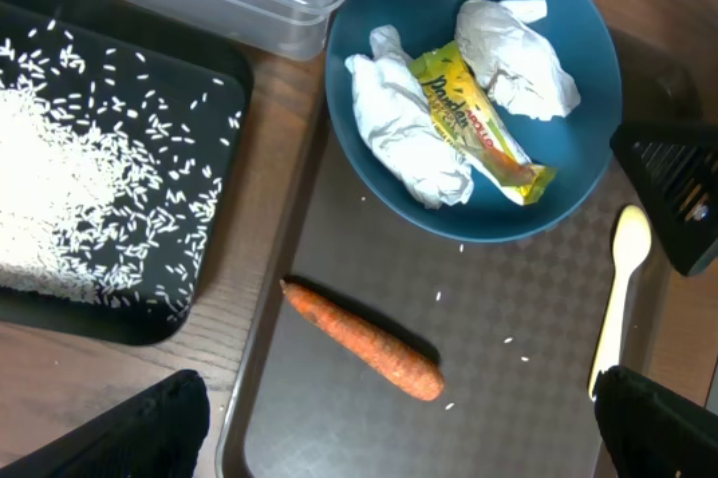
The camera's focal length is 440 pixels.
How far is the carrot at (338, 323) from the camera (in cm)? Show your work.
True size ~ 12.9 cm
Endpoints: (281, 285), (440, 391)
Apparent size = sqrt((440 - 281)**2 + (391 - 285)**2) = 191 px
Distance from the camera = focal length * true size / apparent size = 440 * 12.9 / 191 = 29.7 cm
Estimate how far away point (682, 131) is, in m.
0.189
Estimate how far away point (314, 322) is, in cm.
28.8
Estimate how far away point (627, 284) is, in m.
0.352
